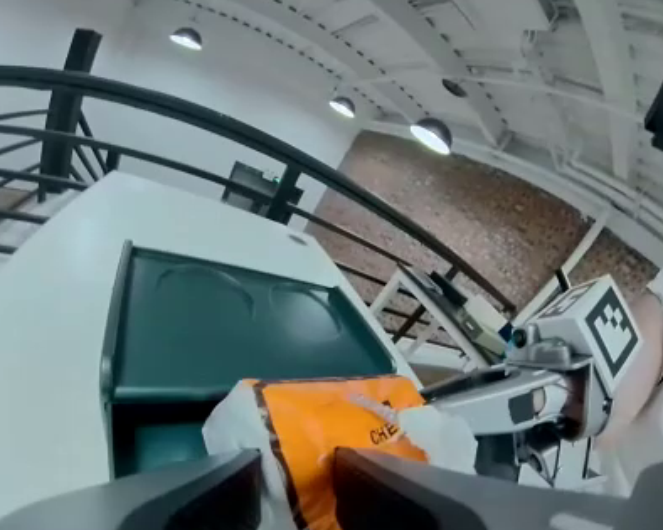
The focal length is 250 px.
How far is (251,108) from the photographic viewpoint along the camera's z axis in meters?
4.422

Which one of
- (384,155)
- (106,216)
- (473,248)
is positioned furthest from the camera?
(384,155)

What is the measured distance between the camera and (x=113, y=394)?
8.7 cm

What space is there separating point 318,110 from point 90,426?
19.369 ft

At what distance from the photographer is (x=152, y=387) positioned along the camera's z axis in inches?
4.01

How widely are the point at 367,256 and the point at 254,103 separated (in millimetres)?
3502

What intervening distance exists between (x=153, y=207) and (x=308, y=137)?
542.6cm

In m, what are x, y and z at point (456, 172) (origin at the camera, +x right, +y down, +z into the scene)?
(1.832, -1.400, 3.654)

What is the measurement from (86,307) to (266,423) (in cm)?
24.3

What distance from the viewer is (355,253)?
162.55 inches

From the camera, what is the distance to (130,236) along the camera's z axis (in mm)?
327

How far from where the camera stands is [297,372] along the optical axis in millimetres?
174

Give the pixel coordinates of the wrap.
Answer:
(339, 428)

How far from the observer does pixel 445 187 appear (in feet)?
12.198

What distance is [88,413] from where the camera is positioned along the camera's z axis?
113 mm

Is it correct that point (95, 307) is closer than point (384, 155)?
Yes

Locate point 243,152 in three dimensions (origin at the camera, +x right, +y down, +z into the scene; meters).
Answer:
(-1.452, -1.993, 4.195)

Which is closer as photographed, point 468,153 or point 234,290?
point 234,290
